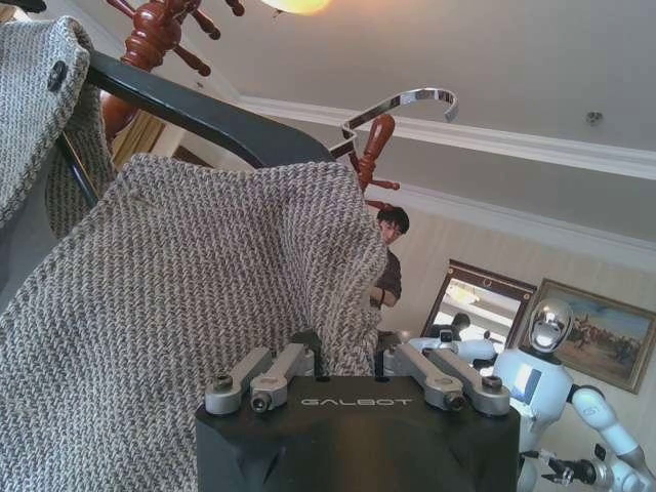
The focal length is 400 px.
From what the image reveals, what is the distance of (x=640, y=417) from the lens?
9.099 ft

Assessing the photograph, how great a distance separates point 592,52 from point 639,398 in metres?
2.382

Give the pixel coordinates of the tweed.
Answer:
(186, 297)

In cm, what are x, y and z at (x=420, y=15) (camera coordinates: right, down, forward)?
(52.6, -126.5, 215.7)

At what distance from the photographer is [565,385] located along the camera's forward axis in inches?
60.56

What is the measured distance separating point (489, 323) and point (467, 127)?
1.608 metres

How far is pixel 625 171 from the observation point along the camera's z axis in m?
2.421

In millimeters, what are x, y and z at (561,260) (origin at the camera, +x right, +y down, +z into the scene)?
(1978, 97, 3322)

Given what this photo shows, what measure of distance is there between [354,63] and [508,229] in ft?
6.548

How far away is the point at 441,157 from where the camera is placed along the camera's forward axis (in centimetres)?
326.9

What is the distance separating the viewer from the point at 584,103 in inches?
87.03

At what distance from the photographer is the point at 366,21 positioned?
238.1 centimetres

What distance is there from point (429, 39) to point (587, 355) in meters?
2.545

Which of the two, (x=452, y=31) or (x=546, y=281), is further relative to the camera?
(x=546, y=281)

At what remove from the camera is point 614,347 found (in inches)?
116.26

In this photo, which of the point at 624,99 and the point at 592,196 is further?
the point at 592,196

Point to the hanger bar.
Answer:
[196,114]

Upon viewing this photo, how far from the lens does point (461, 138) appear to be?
296.3 cm
